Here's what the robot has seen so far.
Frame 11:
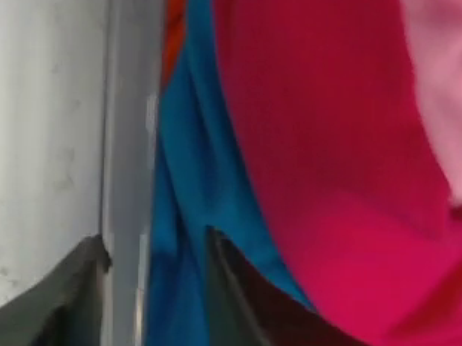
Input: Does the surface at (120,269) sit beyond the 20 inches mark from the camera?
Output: nope
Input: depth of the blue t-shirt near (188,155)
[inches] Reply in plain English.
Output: The depth is 7.3 inches.
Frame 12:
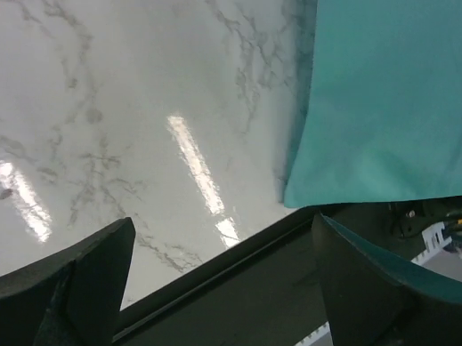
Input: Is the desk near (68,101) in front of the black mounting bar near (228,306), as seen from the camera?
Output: yep
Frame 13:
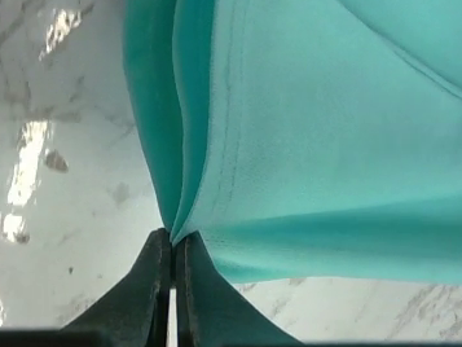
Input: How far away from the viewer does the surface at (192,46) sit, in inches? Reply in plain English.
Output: Approximately 7.1 inches.
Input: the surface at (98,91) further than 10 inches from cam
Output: nope
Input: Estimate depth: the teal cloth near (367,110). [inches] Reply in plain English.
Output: Somewhere near 9.7 inches.
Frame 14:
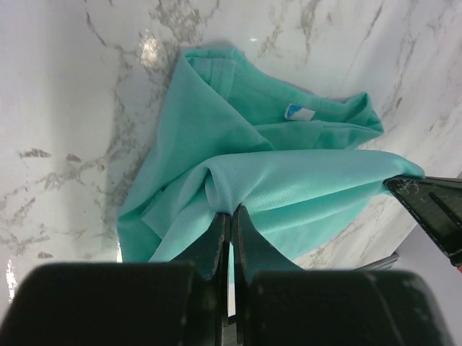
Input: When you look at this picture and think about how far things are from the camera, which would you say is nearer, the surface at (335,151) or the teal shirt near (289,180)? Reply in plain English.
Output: The teal shirt near (289,180) is nearer the lens.
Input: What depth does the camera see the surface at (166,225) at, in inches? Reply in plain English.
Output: That's 8.1 inches.
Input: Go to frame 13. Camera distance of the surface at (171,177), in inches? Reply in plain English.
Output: The camera is 6.7 inches from the surface at (171,177).
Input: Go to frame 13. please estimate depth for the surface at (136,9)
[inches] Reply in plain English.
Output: Estimated at 6.7 inches.
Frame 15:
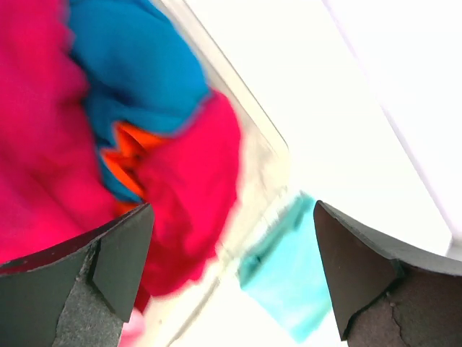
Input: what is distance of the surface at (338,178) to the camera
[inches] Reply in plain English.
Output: 20.9 inches from the camera.
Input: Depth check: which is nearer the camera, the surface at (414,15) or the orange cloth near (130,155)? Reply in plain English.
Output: Closer: the orange cloth near (130,155)
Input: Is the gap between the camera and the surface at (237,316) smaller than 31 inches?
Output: yep
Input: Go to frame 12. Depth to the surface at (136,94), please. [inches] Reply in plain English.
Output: Approximately 11.9 inches.
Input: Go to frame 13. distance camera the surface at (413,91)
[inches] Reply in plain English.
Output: Approximately 10.3 inches.
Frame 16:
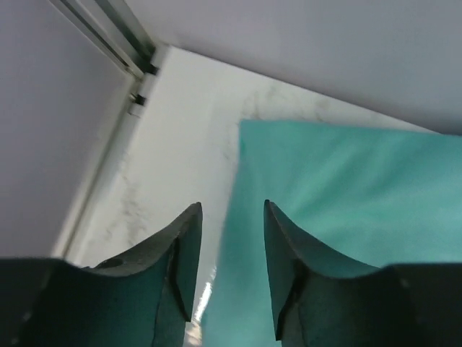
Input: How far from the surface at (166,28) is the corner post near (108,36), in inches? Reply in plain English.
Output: I get 1.8 inches.
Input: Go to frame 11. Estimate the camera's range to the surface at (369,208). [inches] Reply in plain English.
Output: About 7.5 inches from the camera.
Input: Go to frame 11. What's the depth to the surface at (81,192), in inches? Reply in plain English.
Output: 9.2 inches or so.
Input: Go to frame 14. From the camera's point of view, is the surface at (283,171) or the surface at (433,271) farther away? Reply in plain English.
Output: The surface at (433,271) is the more distant one.
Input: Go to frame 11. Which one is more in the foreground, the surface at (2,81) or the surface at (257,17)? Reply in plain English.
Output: The surface at (257,17) is in front.
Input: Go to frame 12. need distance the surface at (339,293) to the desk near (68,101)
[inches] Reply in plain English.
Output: Estimated: 10.1 inches.
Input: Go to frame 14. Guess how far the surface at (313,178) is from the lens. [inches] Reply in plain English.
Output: The depth is 7.1 inches.
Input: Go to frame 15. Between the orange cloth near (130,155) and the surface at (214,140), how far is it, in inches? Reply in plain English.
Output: roughly 2.8 inches
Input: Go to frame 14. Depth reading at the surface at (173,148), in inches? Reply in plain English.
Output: Depth: 7.7 inches.
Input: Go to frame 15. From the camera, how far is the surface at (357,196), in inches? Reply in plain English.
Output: I'd say 22.5 inches.
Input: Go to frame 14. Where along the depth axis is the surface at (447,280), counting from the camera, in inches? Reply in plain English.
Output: I'd say 27.5 inches.
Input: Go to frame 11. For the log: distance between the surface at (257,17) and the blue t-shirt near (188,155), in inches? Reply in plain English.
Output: I get 1.9 inches.
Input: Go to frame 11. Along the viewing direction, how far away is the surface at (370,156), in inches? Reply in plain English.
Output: It's about 7.4 inches away.
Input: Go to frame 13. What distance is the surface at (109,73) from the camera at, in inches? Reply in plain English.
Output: Around 6.9 inches.
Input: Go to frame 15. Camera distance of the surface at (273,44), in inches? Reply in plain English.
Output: 16.0 inches or so.
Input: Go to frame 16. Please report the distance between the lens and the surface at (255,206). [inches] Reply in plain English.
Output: It's roughly 8.1 inches from the lens.
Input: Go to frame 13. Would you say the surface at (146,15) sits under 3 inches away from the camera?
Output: nope
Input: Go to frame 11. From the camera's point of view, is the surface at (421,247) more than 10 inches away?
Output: nope
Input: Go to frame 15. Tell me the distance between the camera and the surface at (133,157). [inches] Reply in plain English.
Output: I'd estimate 9.4 inches.
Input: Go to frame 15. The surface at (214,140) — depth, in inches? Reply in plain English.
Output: Somewhere near 9.3 inches.
